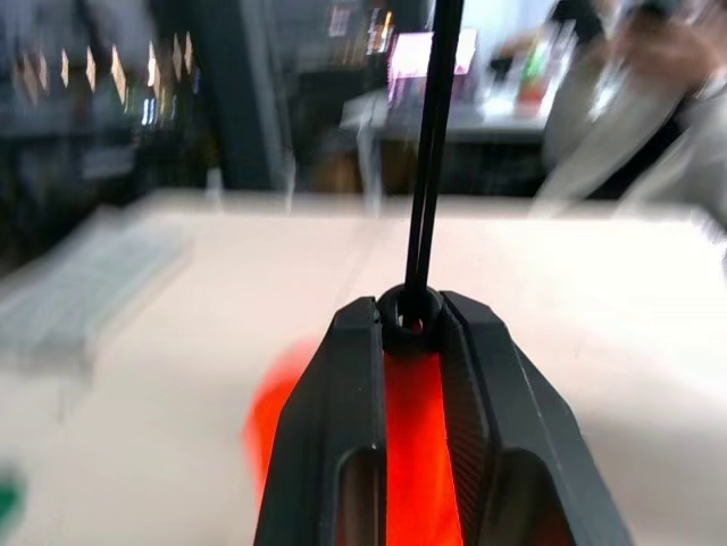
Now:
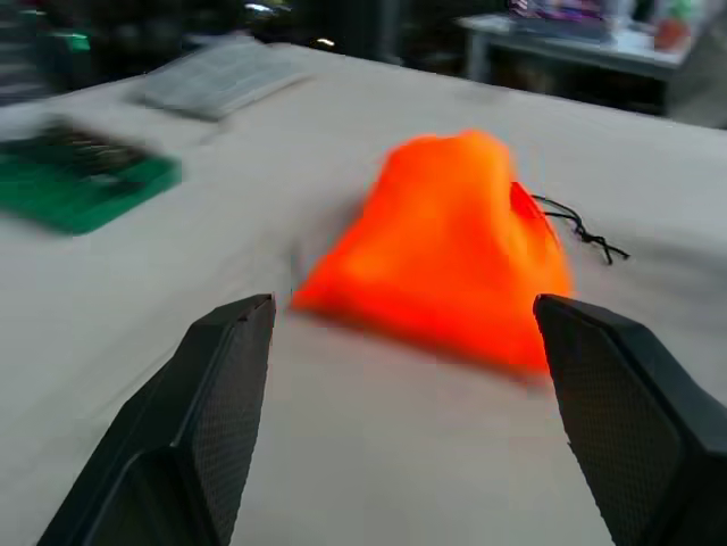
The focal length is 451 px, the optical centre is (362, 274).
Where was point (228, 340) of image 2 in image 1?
on the gripper
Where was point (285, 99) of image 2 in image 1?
[160, 293]
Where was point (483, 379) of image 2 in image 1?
out of view
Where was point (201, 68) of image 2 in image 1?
[52, 283]
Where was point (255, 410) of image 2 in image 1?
on the gripper
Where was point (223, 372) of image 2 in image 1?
on the gripper
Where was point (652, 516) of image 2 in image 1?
on the gripper
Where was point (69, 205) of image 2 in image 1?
out of view
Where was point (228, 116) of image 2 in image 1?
[91, 341]
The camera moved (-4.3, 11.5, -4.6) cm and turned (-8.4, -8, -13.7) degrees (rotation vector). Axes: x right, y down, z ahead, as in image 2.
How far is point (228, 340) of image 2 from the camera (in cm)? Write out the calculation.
Same point in image 1: it moves with the camera, so can't triangulate
Depth ≈ 7.4 cm
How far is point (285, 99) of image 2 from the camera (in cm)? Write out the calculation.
Same point in image 1: (160, 293)
Lens distortion: small
Corrected for the turn = (160, 293) rotated by (8.4, 8, 13.7) degrees = (238, 189)
Disparity in y = 189 - 99 = 90 px
Pixels from centre = 189 - 274 = -85 px
Depth = (focal length · move down - pixels from centre · move ahead) / disparity = (451 · 11.5 - (-85) · (-4.6)) / 90 = (5186.5 - 391) / 90 = 4795.5 / 90 = 53.3 cm
